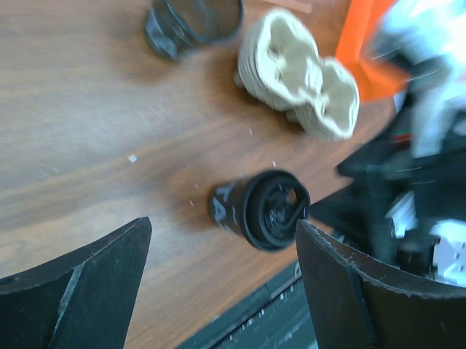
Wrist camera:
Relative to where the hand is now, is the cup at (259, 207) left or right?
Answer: right
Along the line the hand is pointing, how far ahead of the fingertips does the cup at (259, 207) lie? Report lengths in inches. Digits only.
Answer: 3.1
